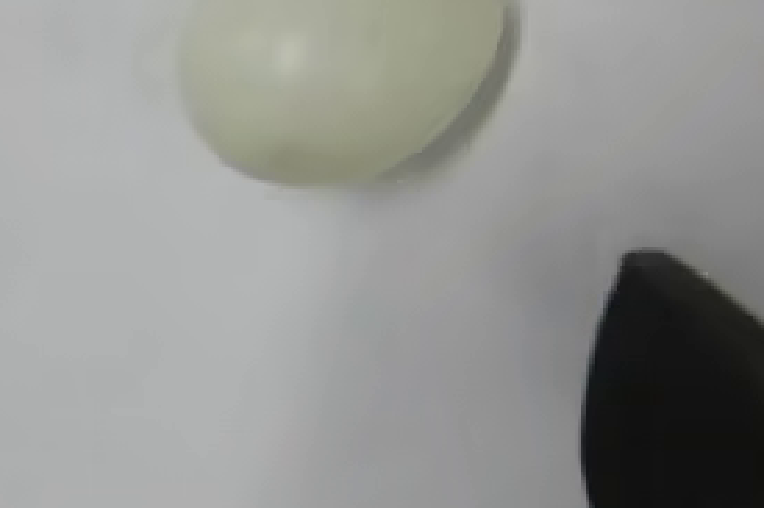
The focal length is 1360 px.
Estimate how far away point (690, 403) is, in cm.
9.8
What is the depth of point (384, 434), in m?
0.261
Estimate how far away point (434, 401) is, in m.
0.257
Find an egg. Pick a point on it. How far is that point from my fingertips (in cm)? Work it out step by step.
Where the fingertips would meet: at (212, 374), depth ≈ 12.1 cm
Egg: at (337, 51), depth ≈ 23.3 cm
Ahead = object depth − fingertip depth = 23.3 − 12.1 = 11.2 cm
Right of the fingertips ≈ 2.0 cm
Down from the fingertips ≈ -3.2 cm
Straight-line distance = √(ahead² + right² + down²) = √(11.2² + 2.0² + (-3.2)²) = 11.8 cm
